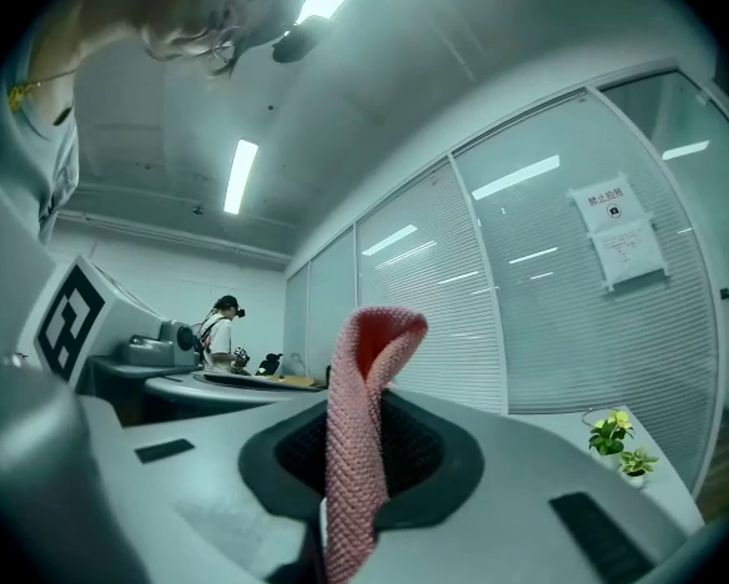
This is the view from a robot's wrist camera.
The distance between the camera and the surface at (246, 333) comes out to 259.0 cm.
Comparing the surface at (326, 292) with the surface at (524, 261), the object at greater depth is the surface at (326, 292).
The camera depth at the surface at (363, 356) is 9.8 cm.
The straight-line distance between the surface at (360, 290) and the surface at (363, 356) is 148.2 cm.
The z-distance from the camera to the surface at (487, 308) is 82.7 cm.
